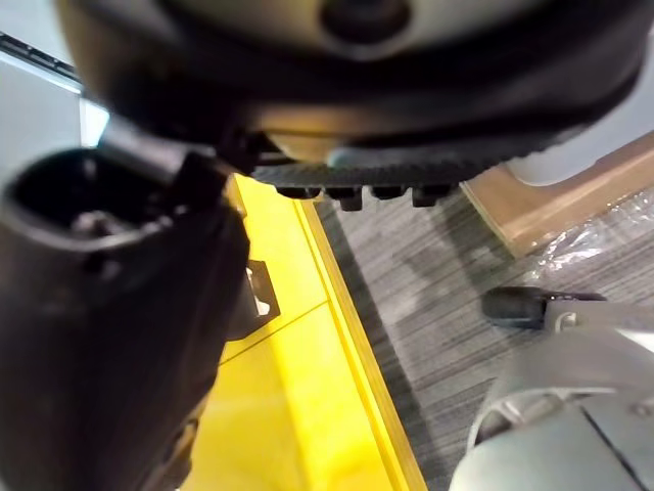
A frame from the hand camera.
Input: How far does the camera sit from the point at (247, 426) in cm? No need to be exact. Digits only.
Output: 58
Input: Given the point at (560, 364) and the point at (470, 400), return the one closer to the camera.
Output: point at (560, 364)
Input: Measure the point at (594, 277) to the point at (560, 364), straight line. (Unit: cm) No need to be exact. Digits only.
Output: 49
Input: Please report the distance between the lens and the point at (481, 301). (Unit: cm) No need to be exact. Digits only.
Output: 61
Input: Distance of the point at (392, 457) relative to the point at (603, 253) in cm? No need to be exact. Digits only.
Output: 48
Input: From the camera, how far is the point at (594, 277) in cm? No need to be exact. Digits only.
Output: 52
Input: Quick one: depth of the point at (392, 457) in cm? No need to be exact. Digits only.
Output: 46
